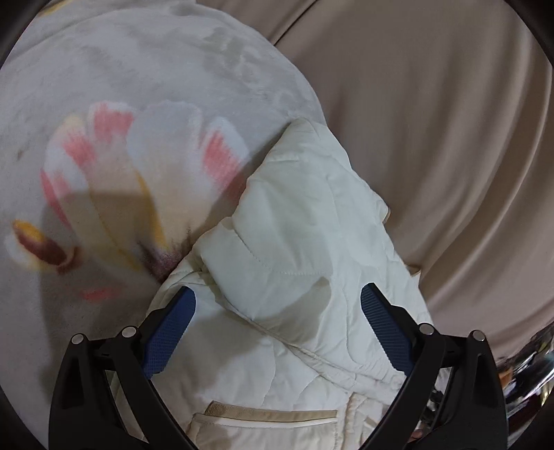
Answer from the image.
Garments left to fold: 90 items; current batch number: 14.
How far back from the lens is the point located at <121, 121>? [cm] 8.5 centimetres or so.
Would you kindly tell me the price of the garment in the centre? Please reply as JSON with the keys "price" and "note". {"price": null, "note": "The price can't be told from the photo."}
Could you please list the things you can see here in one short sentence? I can see a white garment, a grey fabric with a flower print, a plain beige draped fabric, and two dark gripper fingers.
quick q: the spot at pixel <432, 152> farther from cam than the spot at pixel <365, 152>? No
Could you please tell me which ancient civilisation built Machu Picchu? The Inca
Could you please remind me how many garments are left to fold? 90 items
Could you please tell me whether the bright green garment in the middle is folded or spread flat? It's white, not green, and loosely folded.
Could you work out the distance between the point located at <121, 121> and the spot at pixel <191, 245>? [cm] I get 8.3 centimetres.
